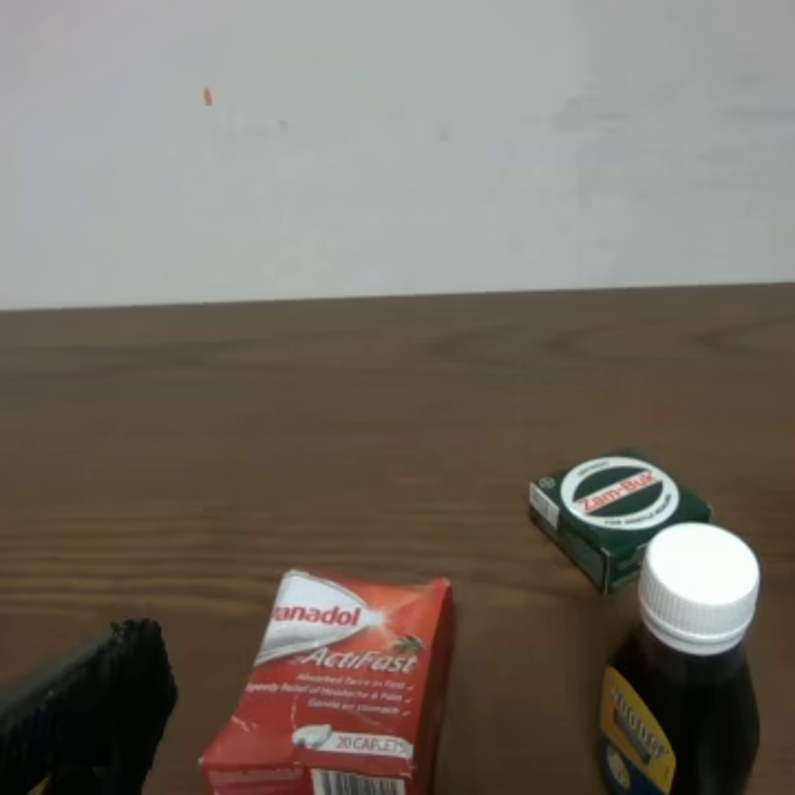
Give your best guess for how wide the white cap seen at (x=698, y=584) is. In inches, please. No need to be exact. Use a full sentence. To grasp the white cap seen at (x=698, y=584), the gripper must open about 1 in.
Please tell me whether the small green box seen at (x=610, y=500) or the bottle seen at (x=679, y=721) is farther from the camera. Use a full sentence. Ranking the small green box seen at (x=610, y=500) and the bottle seen at (x=679, y=721) by depth, the farther comes out as the small green box.
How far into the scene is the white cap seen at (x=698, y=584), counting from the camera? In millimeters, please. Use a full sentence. Relative to the camera, the white cap seen at (x=698, y=584) sits at a depth of 181 mm.
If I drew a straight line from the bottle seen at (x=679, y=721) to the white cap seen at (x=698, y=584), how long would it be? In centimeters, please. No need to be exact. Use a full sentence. The bottle seen at (x=679, y=721) and the white cap seen at (x=698, y=584) are 5 cm apart.
